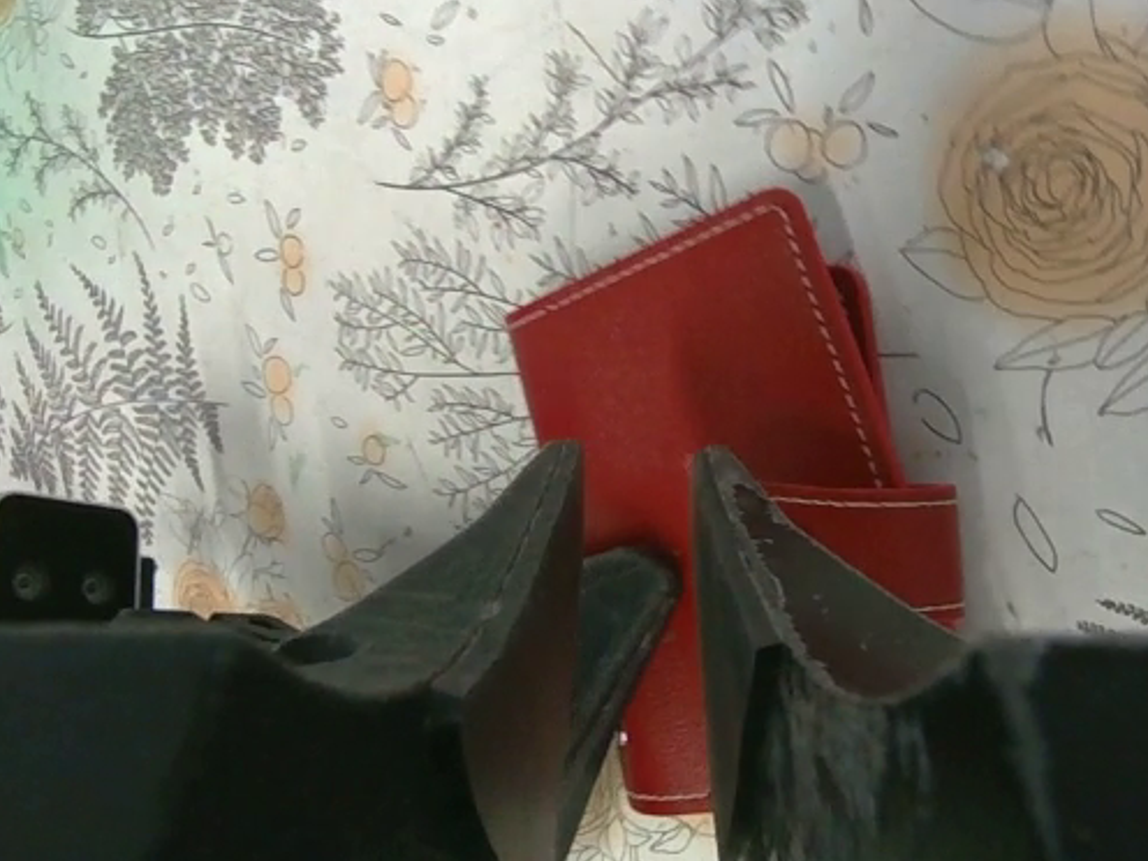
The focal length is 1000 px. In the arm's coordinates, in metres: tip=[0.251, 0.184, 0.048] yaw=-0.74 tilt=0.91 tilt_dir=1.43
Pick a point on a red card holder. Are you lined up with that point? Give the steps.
Red card holder: at (702, 346)
Spot straight below the gripper: (749, 424)
Offset right in the picture ≈ -0.009 m
Offset up in the picture ≈ 0.013 m
Picture right, in the arm's axes = (cos(yaw), sin(yaw)) = (cos(-0.74), sin(-0.74)) = (0.738, -0.674)
Picture up, in the arm's axes = (-sin(yaw), cos(yaw)) = (0.674, 0.738)
Move = offset right × picture right + offset up × picture up = -0.009 × (0.738, -0.674) + 0.013 × (0.674, 0.738) = (0.002, 0.016) m
Target = tip + move = (0.251, 0.184) + (0.002, 0.016) = (0.253, 0.200) m
Distance to move = √(0.002² + 0.016²) = 0.016 m
Lined up (within 0.02 m)? 0.016 < 0.02, so yes
